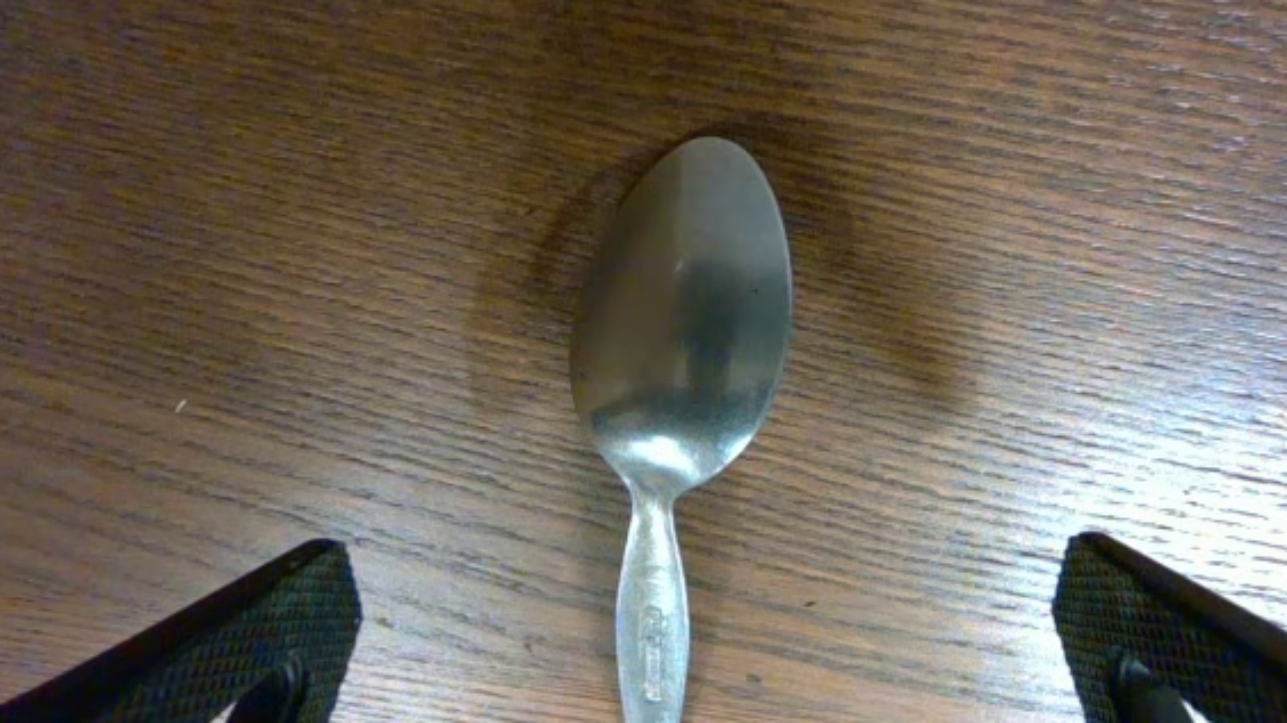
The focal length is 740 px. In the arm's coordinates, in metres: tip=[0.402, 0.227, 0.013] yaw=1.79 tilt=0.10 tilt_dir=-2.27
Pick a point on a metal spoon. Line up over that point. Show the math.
Metal spoon: at (683, 325)
Spot straight below the gripper: (713, 479)
Offset right in the image ~ -0.003 m
Offset up in the image ~ 0.032 m
Image right, in the arm's axes = (cos(yaw), sin(yaw)) = (cos(1.79), sin(1.79)) = (-0.217, 0.976)
Image up, in the arm's axes = (-sin(yaw), cos(yaw)) = (-0.976, -0.217)
Move = offset right * image right + offset up * image up = -0.003 * (-0.217, 0.976) + 0.032 * (-0.976, -0.217) = (-0.031, -0.010) m
Goal = tip + move = (0.402, 0.227) + (-0.031, -0.010) = (0.371, 0.217) m
Length of the move = sqrt((-0.031)**2 + (-0.010)**2) = 0.033 m
Lined up to begin with (within 0.02 m)? 0.033 >= 0.02, so no
